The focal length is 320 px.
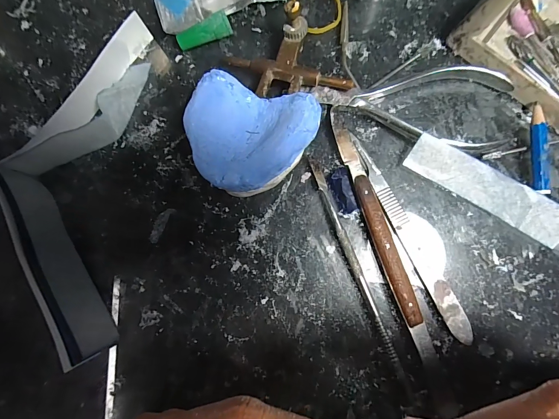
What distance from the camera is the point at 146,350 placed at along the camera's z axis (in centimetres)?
18.2

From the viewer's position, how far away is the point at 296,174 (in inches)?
7.48

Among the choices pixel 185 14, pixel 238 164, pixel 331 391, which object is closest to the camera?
pixel 238 164

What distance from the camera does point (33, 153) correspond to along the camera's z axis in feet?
0.595

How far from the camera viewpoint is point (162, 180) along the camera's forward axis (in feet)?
0.637

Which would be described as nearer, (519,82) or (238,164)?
(238,164)

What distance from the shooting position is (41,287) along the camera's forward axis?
0.555 ft

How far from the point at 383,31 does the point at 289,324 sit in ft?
0.598

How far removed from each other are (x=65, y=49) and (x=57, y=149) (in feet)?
0.231

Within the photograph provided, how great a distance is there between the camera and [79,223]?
19.3cm

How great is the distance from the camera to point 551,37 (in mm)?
178

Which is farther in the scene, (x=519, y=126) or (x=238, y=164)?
(x=519, y=126)

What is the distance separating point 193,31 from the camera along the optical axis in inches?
7.59

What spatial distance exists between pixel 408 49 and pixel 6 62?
0.253 m

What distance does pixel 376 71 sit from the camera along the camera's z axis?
7.63 inches

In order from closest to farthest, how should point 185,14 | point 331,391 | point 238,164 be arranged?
point 238,164, point 331,391, point 185,14

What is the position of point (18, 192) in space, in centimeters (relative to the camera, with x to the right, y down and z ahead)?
(-14.3, -0.9, 17.8)

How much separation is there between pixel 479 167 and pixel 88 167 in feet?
0.742

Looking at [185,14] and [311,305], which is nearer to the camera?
[311,305]

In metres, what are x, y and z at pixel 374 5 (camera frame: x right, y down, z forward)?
(0.059, -0.125, 0.199)

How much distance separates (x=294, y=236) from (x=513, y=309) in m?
0.125

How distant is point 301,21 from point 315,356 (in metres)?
0.185

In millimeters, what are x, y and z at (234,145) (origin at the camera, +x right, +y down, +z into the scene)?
(-22, -32, 161)
